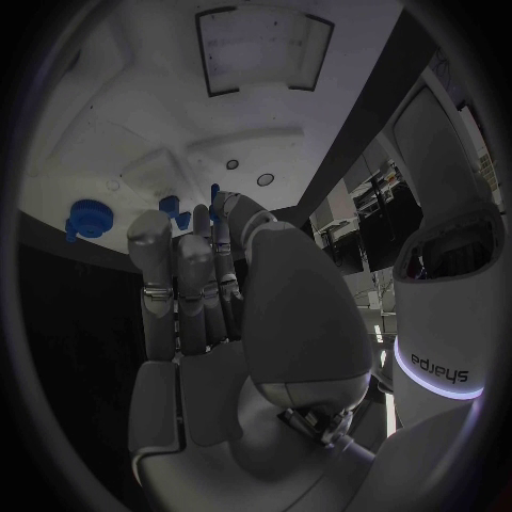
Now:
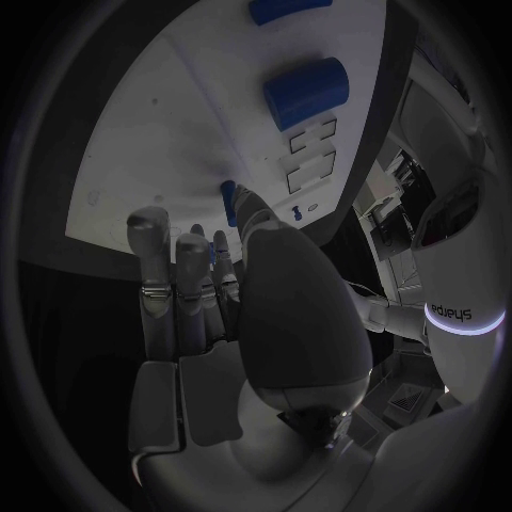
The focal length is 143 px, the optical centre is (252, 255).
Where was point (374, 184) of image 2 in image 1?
[335, 203]
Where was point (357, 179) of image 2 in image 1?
[338, 166]
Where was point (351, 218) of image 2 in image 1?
[306, 230]
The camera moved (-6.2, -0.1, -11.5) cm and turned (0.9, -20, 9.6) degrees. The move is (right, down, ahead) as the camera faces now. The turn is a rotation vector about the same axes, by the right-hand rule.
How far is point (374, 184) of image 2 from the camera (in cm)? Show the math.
Match in image 1: (335, 203)
Lens distortion: too large to triangulate
Estimated depth ≈ 105.7 cm
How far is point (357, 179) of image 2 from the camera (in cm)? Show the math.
Match in image 1: (338, 166)
Lens distortion: too large to triangulate
Estimated depth ≈ 24.7 cm
